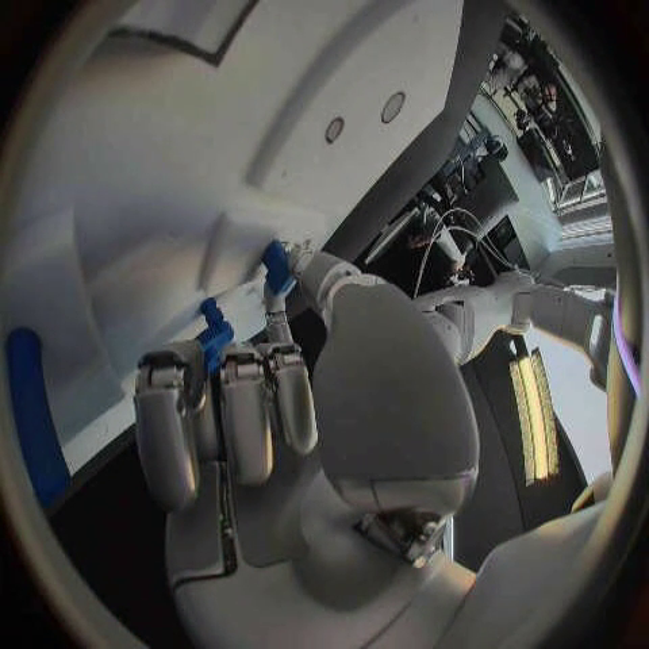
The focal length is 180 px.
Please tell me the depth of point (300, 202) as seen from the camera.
Roughly 0.111 meters.

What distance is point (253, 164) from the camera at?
Maybe 0.066 meters.

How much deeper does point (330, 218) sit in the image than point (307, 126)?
Point (330, 218) sits 0.106 meters further back.

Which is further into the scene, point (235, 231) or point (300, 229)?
point (300, 229)

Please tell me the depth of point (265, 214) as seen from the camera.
About 0.096 meters.

